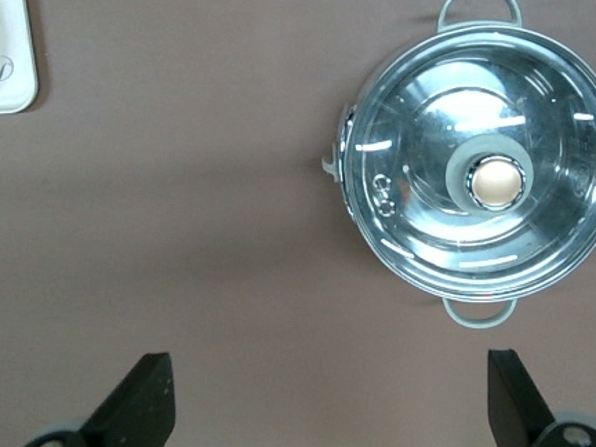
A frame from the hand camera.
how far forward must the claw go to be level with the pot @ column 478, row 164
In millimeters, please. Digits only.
252
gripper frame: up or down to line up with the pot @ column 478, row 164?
up
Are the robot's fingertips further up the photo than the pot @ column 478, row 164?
no
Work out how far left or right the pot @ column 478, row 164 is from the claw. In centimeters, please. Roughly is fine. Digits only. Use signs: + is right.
10
